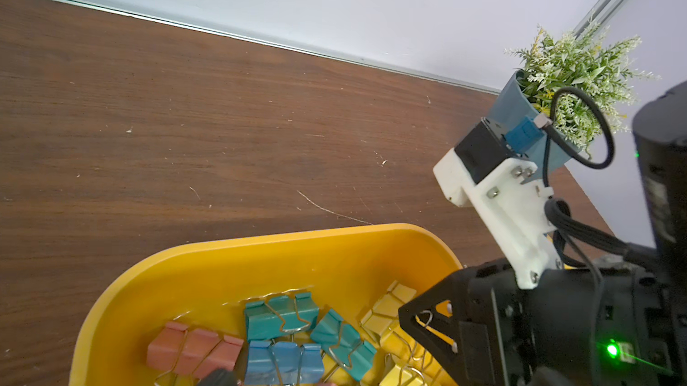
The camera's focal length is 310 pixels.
To set a cup down as far from the plant pot near 511,109 as possible, which side of the image should it go on, right or left?
Answer: left
Placing a thin print of this photo face down on a lightbox and looking down through the paper, which side would the plant pot near 511,109 appear on: right or left?
Answer: left
